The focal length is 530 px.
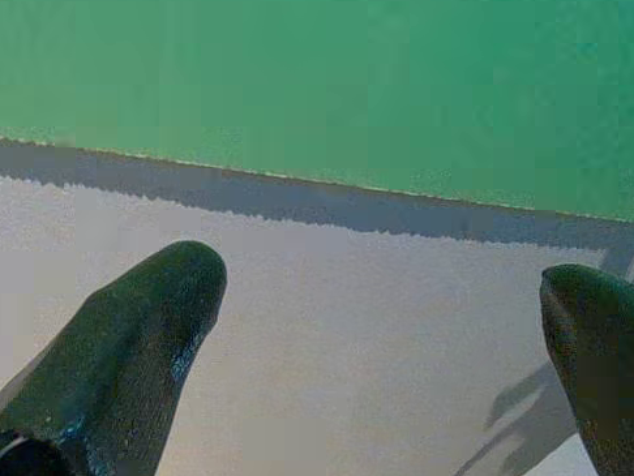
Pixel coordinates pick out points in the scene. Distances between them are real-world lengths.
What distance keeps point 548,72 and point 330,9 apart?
8.4 centimetres

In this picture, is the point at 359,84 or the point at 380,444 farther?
the point at 380,444

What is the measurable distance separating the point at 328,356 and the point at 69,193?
0.588 ft

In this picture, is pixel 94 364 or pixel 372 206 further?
pixel 372 206

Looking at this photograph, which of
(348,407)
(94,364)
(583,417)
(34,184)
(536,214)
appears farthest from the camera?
(348,407)

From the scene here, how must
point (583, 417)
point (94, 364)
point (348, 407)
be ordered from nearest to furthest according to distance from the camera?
point (94, 364) → point (583, 417) → point (348, 407)

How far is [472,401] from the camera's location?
1.304ft

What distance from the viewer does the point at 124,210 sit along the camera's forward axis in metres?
0.222

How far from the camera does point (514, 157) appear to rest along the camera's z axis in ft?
0.705

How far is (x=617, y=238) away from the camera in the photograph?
265 millimetres

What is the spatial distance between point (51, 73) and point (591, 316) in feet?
0.550

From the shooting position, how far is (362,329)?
30.7cm

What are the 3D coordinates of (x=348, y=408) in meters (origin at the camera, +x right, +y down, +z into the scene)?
(0.023, 0.123, 0.383)

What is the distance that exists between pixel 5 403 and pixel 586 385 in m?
0.083

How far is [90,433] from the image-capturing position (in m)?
0.062

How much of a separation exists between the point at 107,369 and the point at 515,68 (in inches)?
6.77

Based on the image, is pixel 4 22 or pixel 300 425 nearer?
pixel 4 22

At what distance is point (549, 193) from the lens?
232mm

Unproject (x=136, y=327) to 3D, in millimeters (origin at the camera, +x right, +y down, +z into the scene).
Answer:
(-24, 12, 73)

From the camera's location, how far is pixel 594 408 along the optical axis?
0.083 metres

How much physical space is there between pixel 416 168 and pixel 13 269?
0.184 m

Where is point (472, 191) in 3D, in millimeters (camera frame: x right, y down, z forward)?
(67, -20, 226)

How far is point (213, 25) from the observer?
16.4cm
